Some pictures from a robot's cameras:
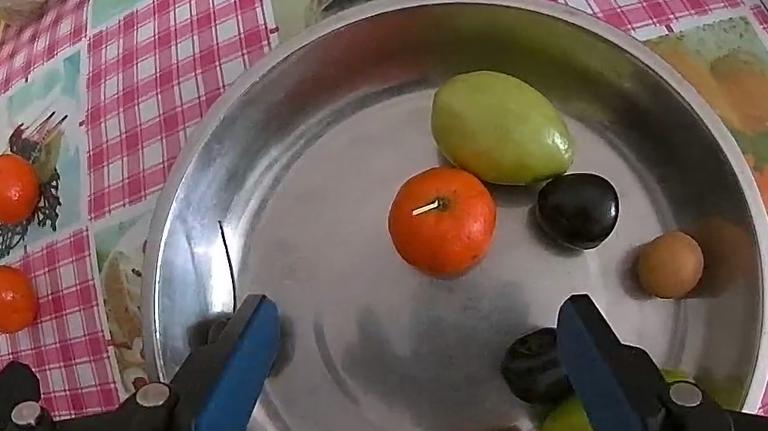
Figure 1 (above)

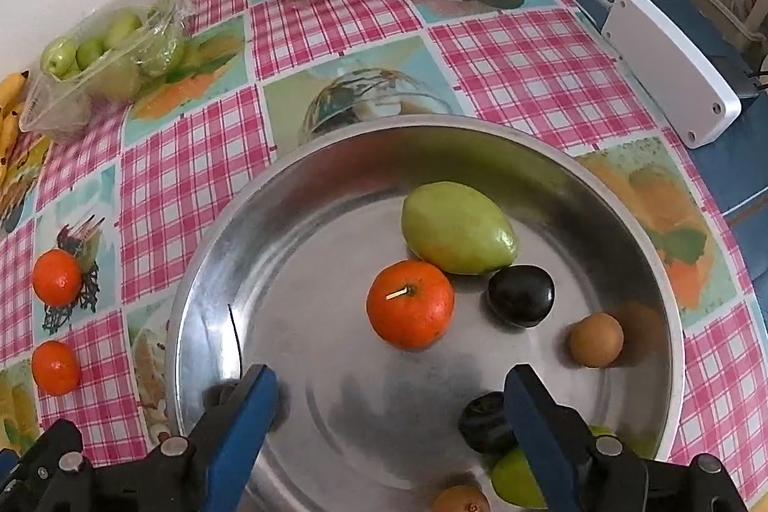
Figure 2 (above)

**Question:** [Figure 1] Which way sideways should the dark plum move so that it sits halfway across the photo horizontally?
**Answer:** Left

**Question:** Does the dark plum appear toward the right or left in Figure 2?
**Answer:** Right

